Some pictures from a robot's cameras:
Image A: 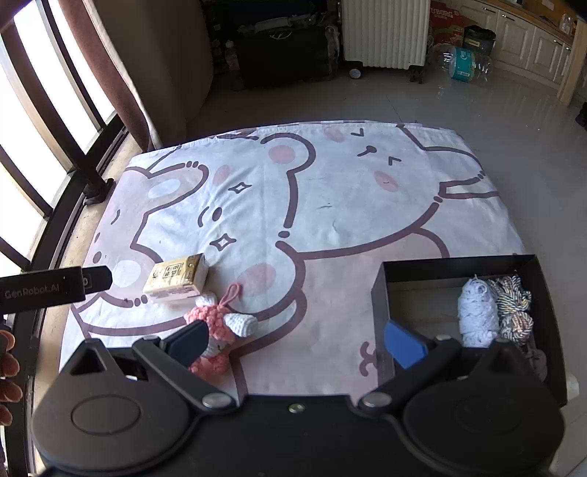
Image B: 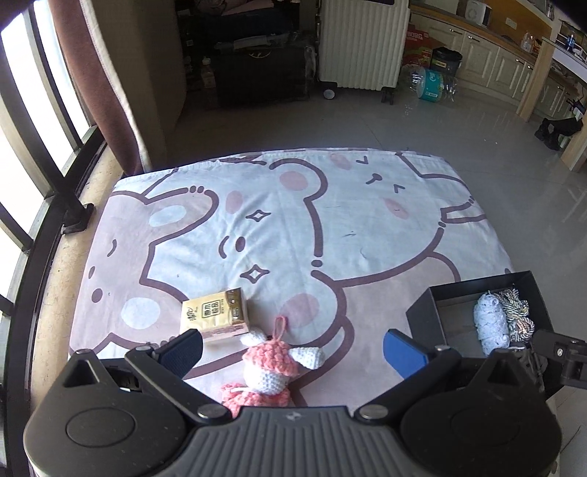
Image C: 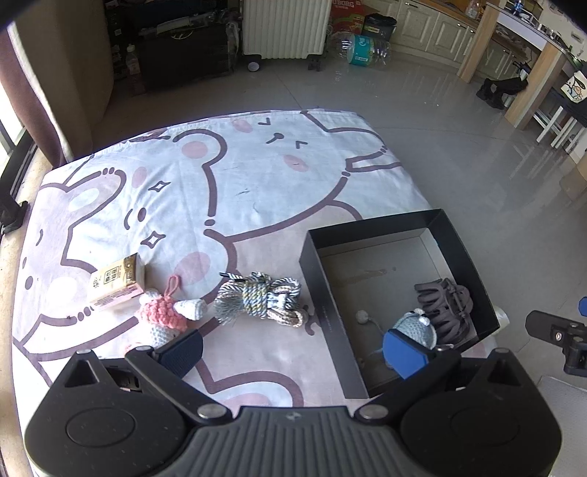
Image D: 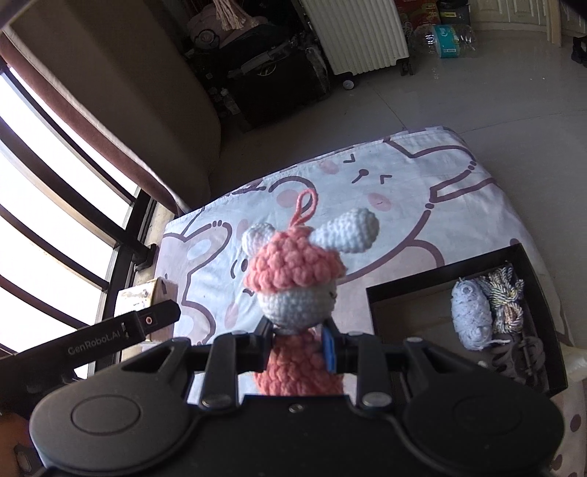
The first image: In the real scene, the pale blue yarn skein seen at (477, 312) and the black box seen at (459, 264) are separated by 2.1 in, point to point.
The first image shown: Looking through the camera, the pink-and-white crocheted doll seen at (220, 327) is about 9.9 in away.
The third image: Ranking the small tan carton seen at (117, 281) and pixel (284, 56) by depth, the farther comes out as pixel (284, 56).
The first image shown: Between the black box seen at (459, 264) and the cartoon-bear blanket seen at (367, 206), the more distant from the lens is the cartoon-bear blanket.
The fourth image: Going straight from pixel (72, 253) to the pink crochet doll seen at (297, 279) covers 27.2 in.
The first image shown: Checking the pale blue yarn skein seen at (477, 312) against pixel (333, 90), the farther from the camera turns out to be pixel (333, 90).
